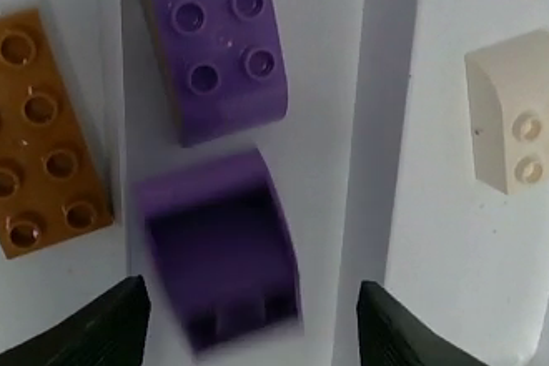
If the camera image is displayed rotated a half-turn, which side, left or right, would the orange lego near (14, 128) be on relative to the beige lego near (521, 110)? right
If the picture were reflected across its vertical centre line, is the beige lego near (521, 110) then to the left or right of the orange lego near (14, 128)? left
